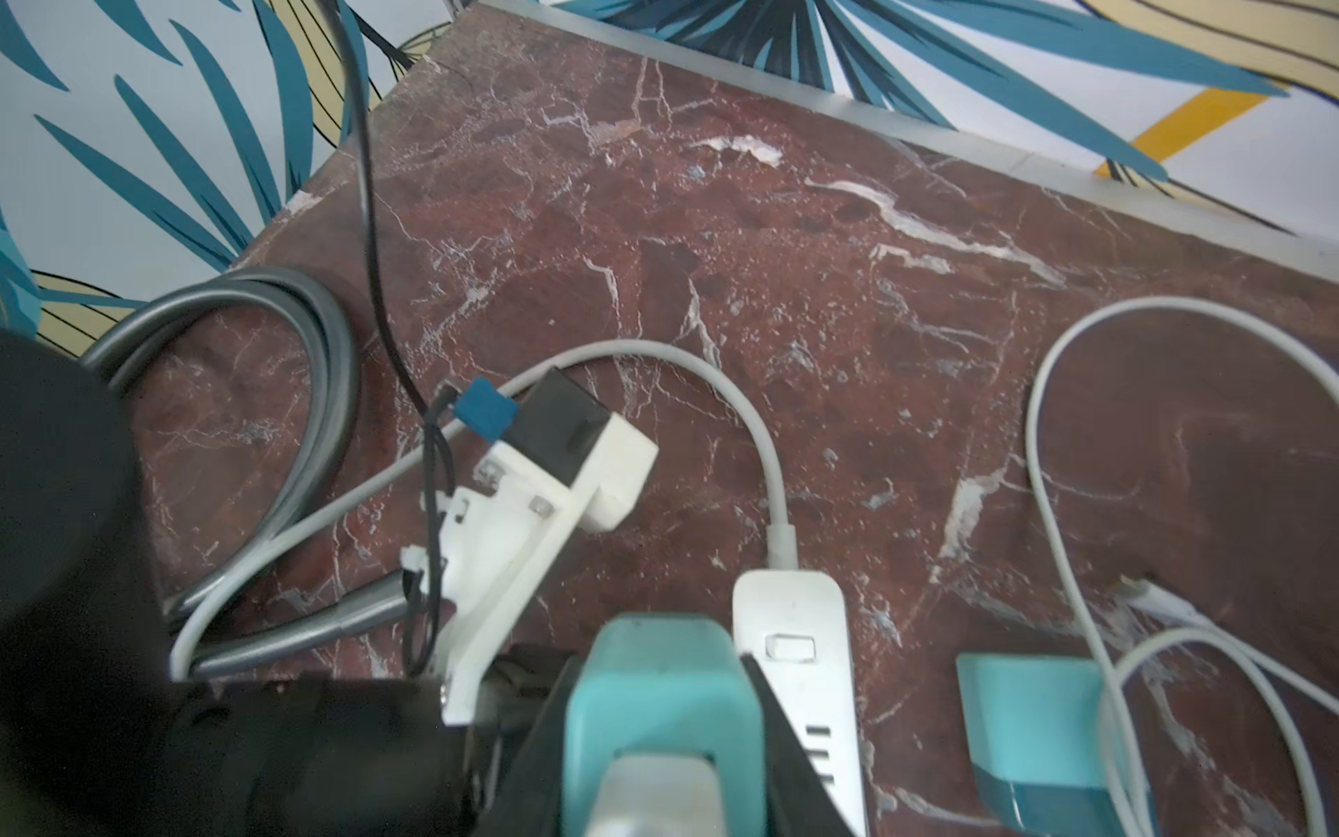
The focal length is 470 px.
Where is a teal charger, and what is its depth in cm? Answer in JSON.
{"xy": [662, 695], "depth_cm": 5.9}
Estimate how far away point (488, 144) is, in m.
0.326
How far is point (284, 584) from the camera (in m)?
0.244
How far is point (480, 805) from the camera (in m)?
0.061
